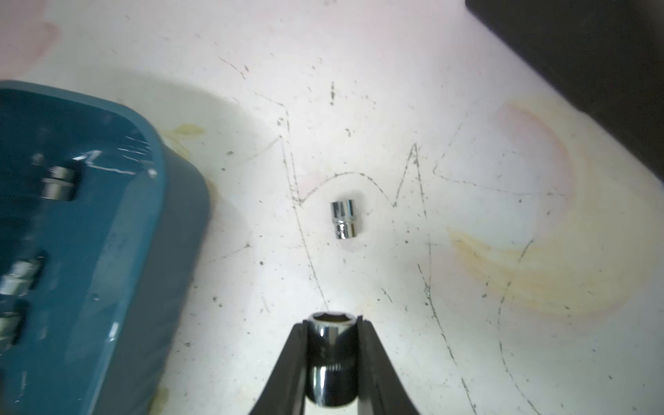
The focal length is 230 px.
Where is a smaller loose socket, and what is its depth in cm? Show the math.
Location: (343, 220)
Opposite edges: (341, 200), (346, 238)
Size in the image = sqrt((346 - 341)**2 + (238 - 200)**2) = 38 px
True size ~ 2.5 cm
Depth = focal length * true size / size in the image = 230 * 2.5 / 38 = 15.1 cm
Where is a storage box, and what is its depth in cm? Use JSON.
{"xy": [90, 233], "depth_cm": 18.7}
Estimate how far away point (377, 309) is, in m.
0.166
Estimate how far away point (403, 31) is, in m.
0.202
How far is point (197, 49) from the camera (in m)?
0.214
